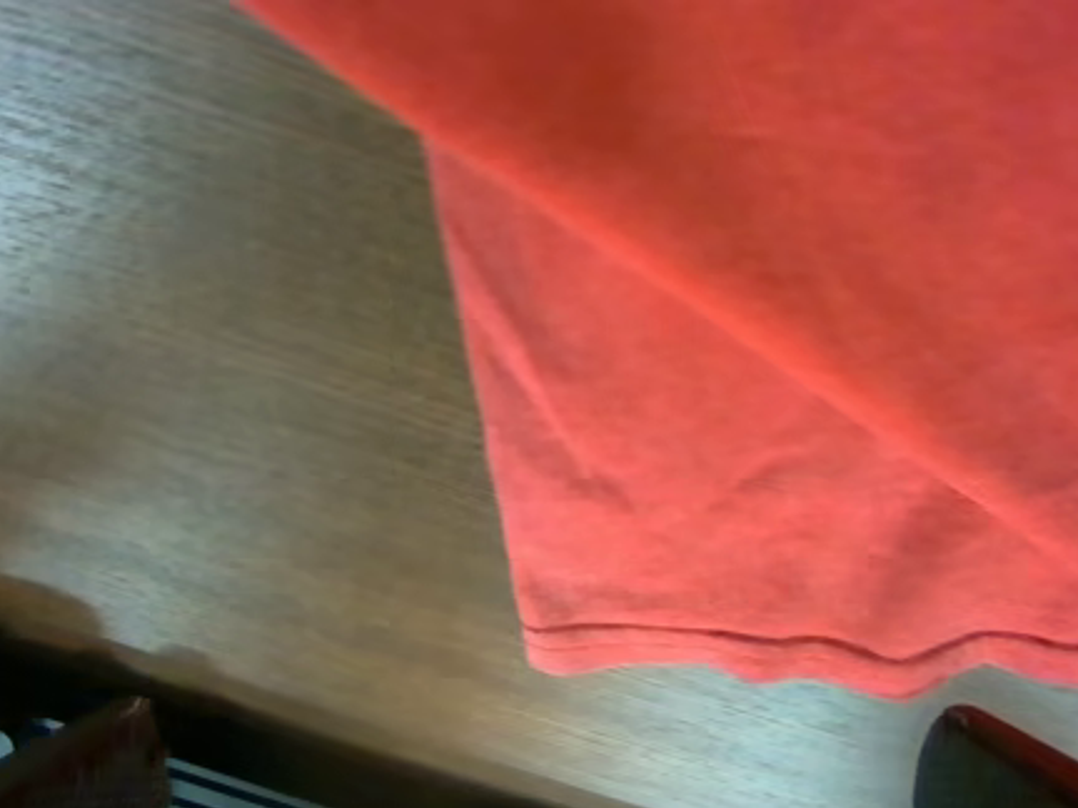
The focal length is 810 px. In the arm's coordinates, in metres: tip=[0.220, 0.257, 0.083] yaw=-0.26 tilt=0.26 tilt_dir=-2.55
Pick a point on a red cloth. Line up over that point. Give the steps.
Red cloth: at (902, 253)
Spot straight below the gripper: (620, 359)
Error right in the picture ≈ 0.049 m
Error up in the picture ≈ 0.027 m
Picture right, in the arm's axes = (cos(yaw), sin(yaw)) = (cos(-0.26), sin(-0.26)) = (0.966, -0.257)
Picture up, in the arm's axes = (-sin(yaw), cos(yaw)) = (0.257, 0.966)
Move = error right × picture right + error up × picture up = 0.049 × (0.966, -0.257) + 0.027 × (0.257, 0.966) = (0.054, 0.013) m
New position = tip + move = (0.220, 0.257) + (0.054, 0.013) = (0.274, 0.270) m
Length of the move = √(0.054² + 0.013²) = 0.056 m
Lined up already (within 0.02 m)? 0.056 ≥ 0.02, so no
